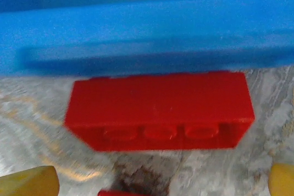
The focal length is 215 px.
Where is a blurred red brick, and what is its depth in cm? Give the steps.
Pixel: (158, 110)
Edge pixels: (65, 115), (253, 108)
Size in the image = √((253 - 65)² + (115 - 108)²) = 188 px
Actual size ≈ 6.3 cm
Depth = focal length × actual size / size in the image = 215 × 6.3 / 188 = 7.2 cm
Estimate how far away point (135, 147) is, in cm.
9.5
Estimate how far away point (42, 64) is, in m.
0.055
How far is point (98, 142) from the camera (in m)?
0.091
